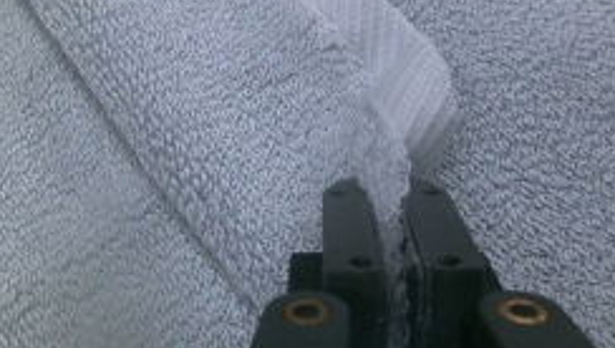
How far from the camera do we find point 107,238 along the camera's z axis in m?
0.136

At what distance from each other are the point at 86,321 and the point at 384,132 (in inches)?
3.07

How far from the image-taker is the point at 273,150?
136 mm

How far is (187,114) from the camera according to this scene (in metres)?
0.146

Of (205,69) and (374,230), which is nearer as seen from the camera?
(374,230)

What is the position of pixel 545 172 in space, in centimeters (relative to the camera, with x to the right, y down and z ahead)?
(6.5, 0.0, 14.5)

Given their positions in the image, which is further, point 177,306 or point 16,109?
point 16,109

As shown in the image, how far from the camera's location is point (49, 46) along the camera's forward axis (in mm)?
187

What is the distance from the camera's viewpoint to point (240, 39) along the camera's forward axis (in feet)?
0.541

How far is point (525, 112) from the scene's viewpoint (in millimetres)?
155

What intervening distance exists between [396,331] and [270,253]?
0.037 meters

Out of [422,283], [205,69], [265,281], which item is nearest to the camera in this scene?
[422,283]

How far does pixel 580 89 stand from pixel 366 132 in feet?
0.241

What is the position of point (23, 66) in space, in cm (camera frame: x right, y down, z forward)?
(-9.3, -3.5, 18.5)

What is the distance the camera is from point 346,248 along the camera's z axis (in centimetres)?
8.4

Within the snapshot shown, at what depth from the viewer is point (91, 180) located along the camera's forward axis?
0.152 m

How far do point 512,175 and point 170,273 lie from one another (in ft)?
0.298

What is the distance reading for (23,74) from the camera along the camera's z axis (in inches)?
7.22

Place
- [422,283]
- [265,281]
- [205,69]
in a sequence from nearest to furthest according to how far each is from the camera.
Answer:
[422,283] → [265,281] → [205,69]

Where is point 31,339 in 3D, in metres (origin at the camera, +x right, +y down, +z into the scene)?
(-0.060, 0.036, 0.121)

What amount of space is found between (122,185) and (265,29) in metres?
0.062

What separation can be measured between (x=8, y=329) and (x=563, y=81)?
159 mm

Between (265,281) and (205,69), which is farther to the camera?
(205,69)
